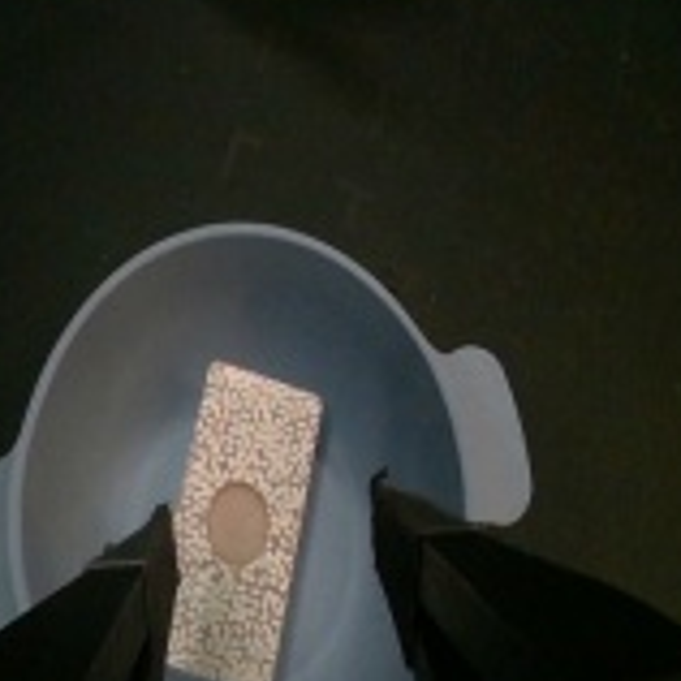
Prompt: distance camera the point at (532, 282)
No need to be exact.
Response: Maybe 26 cm.

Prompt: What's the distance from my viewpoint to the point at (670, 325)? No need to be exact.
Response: Maybe 26 cm.

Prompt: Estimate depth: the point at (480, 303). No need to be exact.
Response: Depth: 25 cm.

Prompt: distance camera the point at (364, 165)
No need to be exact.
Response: Its depth is about 26 cm.

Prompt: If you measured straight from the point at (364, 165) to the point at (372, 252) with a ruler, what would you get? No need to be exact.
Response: I get 3 cm.

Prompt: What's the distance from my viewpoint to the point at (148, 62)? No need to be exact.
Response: Depth: 26 cm.

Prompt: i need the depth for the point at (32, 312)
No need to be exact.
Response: Close to 23 cm.

